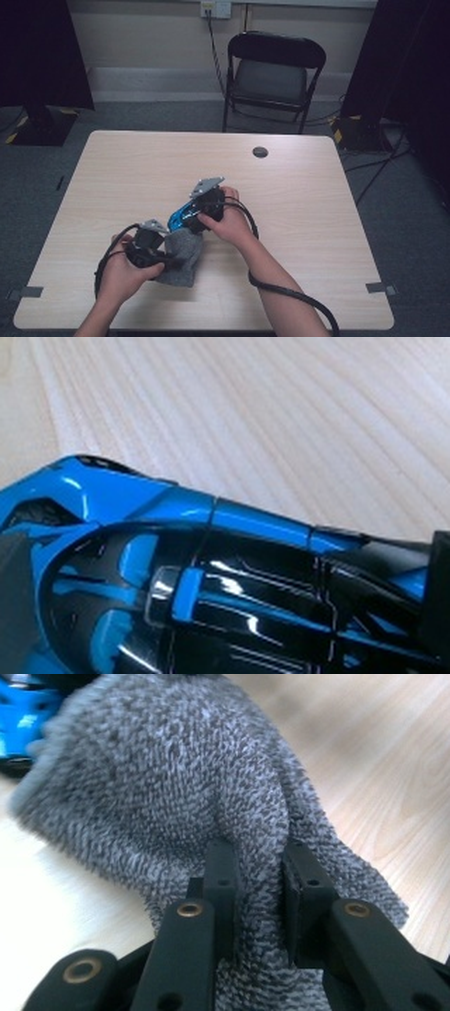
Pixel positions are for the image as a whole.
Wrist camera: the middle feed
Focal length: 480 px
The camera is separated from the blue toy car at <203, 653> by 8.9 cm.
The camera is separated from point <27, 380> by 16.4 cm.
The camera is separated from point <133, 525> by 11.2 cm.
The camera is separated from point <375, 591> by 10.4 cm.
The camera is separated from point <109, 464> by 11.8 cm.
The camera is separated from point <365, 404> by 17.9 cm.
